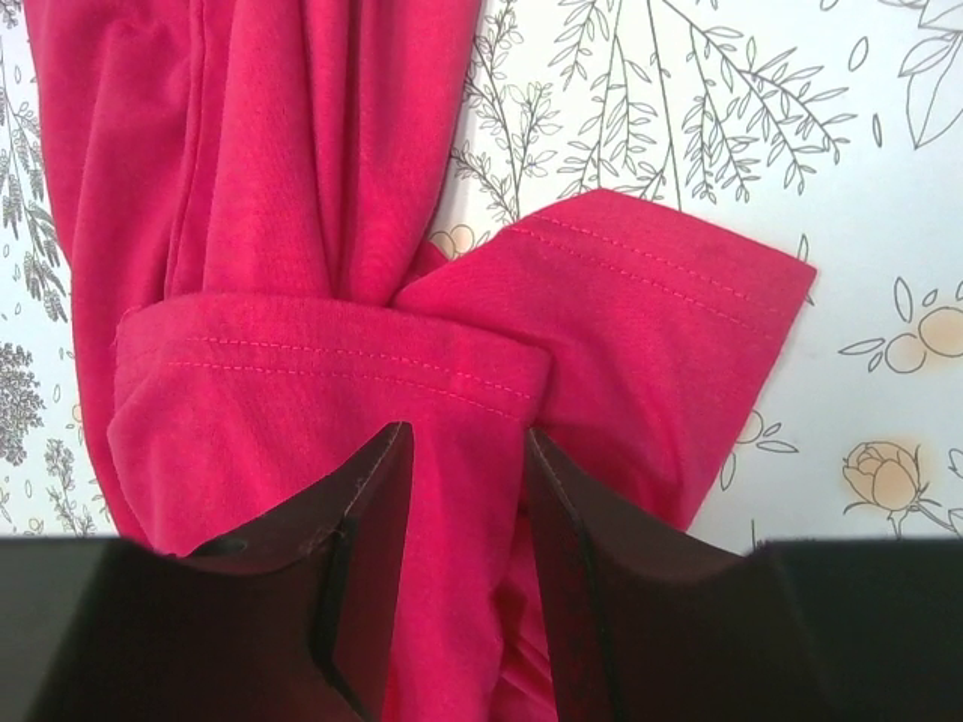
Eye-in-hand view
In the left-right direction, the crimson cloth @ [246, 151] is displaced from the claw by 6.0 cm left.
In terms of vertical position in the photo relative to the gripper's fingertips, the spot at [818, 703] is further down.
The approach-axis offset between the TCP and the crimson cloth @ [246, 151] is 6.6 cm.
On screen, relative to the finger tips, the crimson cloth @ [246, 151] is higher.
